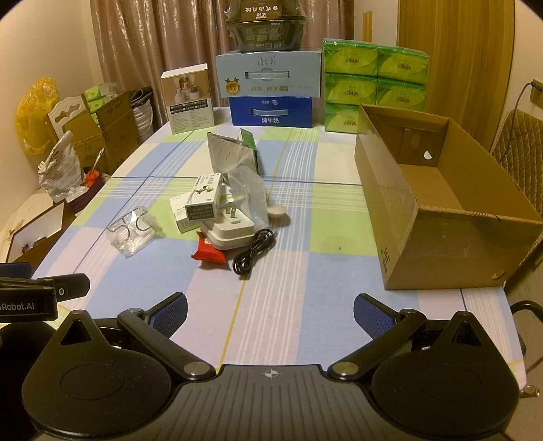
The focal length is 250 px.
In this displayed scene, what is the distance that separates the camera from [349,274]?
31.4 cm

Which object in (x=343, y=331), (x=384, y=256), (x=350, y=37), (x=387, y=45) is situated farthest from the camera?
(x=350, y=37)

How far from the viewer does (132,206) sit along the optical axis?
17.79 inches

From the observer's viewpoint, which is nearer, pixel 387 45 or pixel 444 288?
pixel 444 288

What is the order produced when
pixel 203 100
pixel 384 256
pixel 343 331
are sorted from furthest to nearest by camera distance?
1. pixel 203 100
2. pixel 384 256
3. pixel 343 331

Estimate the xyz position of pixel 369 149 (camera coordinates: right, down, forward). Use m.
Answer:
(0.161, -0.138, 0.373)

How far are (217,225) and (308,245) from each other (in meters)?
0.129

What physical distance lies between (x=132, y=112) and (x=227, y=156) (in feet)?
4.471

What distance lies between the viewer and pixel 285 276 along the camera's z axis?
31.8 centimetres

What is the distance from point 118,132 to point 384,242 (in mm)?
1441

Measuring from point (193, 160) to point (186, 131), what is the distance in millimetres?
202

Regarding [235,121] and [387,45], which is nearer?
[387,45]

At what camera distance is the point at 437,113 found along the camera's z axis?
687 mm

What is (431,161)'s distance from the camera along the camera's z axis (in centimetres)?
48.5

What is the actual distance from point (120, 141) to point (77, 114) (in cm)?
44.2

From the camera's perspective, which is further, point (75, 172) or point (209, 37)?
point (209, 37)

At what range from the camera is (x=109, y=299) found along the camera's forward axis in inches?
11.70

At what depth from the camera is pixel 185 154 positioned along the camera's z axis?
1.907ft

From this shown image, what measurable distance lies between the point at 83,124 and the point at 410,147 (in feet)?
4.614

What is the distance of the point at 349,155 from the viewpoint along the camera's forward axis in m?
0.535

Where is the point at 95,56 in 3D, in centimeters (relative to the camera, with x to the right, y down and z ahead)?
(-139.0, -141.8, 127.2)

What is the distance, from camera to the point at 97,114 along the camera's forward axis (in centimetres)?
94.7

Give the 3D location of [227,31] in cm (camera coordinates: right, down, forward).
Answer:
(-25.9, -125.6, 117.6)
